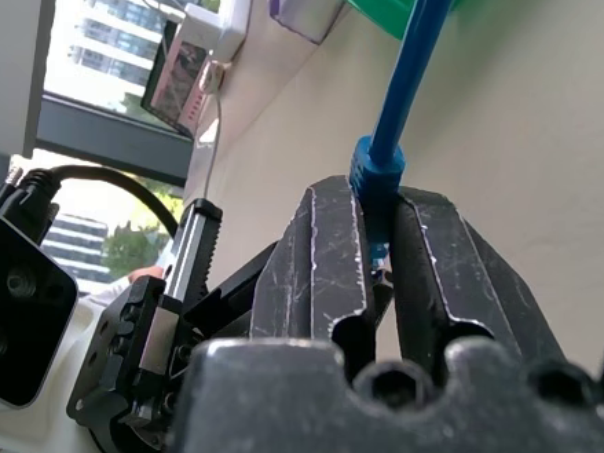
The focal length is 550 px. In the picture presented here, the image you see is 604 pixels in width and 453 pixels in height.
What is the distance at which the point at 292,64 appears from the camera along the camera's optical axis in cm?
48.4

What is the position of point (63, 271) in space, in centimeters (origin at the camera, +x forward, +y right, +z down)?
(17.3, -7.3, 1.4)

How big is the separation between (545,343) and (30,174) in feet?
0.559

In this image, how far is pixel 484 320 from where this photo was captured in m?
0.063

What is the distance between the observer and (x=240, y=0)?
26.84 inches

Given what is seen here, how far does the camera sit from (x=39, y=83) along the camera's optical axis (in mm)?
1022

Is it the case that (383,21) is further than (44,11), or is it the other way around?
(44,11)

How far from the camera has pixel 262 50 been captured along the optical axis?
1.983 feet

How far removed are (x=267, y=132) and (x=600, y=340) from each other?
390mm

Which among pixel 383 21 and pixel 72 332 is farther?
pixel 383 21

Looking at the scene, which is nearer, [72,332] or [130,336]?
[130,336]

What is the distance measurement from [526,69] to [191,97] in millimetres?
713

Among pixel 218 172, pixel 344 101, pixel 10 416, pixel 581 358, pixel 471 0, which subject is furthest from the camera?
pixel 218 172

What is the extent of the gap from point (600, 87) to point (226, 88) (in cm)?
61.5

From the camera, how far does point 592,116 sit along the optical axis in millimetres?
167

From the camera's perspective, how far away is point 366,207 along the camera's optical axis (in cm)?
9.5

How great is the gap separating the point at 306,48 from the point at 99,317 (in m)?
0.337

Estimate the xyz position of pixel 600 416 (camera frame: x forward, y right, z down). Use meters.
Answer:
(0.044, 0.024, 0.015)

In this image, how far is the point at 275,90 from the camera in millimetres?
512

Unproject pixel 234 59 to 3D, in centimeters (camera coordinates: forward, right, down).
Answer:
(73.0, -9.1, -22.7)

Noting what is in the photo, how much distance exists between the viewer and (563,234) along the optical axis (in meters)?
0.168

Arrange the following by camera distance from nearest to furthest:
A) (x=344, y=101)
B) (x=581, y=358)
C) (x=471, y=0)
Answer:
(x=581, y=358), (x=471, y=0), (x=344, y=101)

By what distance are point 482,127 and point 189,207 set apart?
0.396ft
